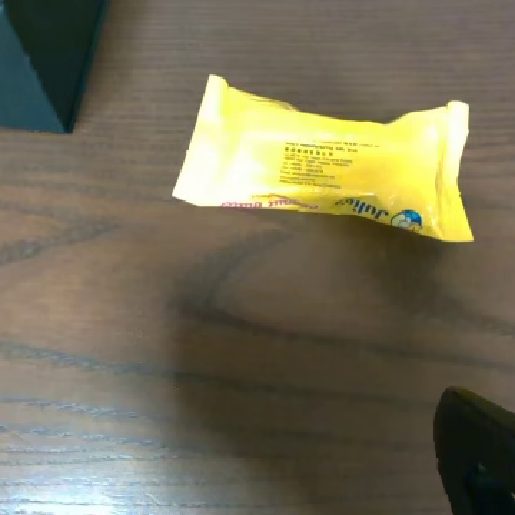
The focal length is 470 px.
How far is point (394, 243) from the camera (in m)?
0.212
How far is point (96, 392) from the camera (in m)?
0.193
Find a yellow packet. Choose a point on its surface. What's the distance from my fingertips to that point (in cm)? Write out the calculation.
Where the fingertips would meet: pixel (200, 426), depth ≈ 9.5 cm
Yellow packet: pixel (278, 158), depth ≈ 20.3 cm
Ahead = object depth - fingertip depth = 20.3 - 9.5 = 10.8 cm
Right of the fingertips ≈ 3.4 cm
Down from the fingertips ≈ -7.7 cm
Distance = sqrt(ahead^2 + right^2 + down^2) = sqrt(10.8^2 + 3.4^2 + (-7.7)^2) = 13.7 cm
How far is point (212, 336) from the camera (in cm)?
20.0
